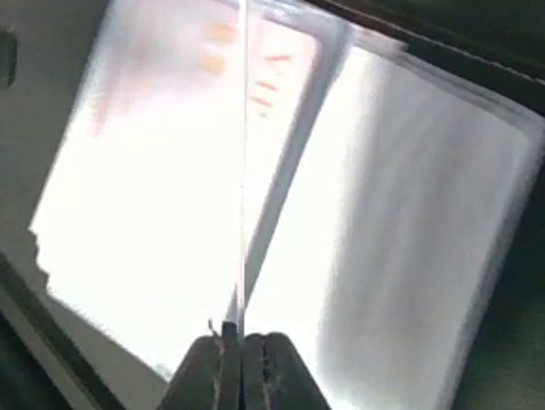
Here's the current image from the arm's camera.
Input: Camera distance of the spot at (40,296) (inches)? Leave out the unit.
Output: 9.3
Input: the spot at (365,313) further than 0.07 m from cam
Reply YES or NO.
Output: YES
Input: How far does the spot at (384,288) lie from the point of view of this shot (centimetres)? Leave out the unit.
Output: 16.0
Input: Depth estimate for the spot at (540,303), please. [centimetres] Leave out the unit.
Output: 14.1
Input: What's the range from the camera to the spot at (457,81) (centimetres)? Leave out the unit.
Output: 14.9
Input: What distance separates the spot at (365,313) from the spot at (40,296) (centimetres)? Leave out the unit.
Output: 11.9
